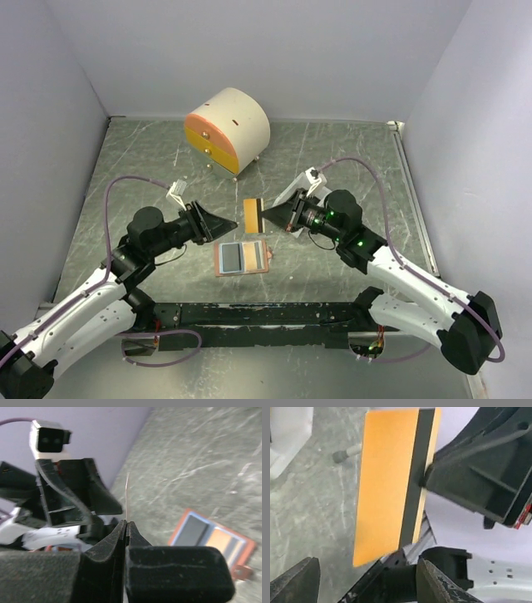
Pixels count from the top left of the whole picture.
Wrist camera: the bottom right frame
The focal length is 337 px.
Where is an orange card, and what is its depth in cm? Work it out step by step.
Pixel: (390, 488)
Opposite edges: (388, 553), (403, 409)
Size in pixels = √((403 - 388)² + (553 - 409)²) = 145 px
Physical size ≈ 8.4 cm
Distance from the camera = focal length · physical size / size in pixels = 337 · 8.4 / 145 = 19.5 cm
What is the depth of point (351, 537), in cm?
54.7
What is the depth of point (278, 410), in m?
0.409
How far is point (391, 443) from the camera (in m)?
0.170
